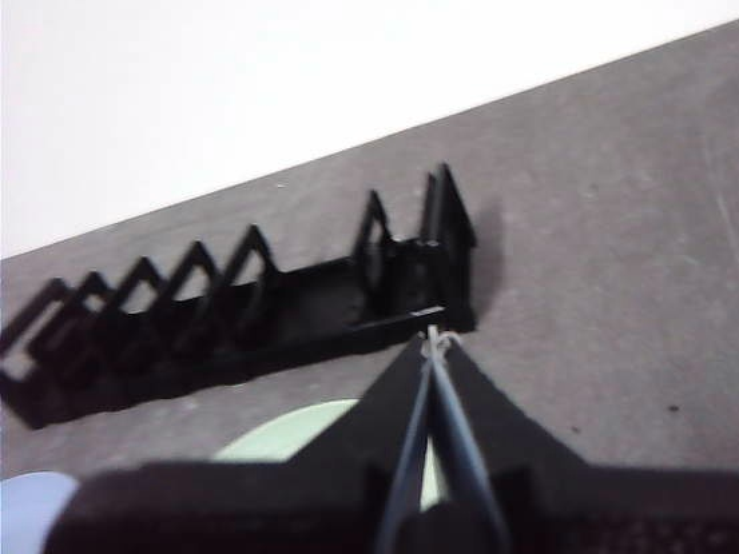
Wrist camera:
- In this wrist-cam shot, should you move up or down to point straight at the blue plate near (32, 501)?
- Down.
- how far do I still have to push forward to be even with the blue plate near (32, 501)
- 20.2 cm.
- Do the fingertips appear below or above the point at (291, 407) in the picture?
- Above.
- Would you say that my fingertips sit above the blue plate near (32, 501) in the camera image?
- Yes.
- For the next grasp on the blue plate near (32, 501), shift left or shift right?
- Left.
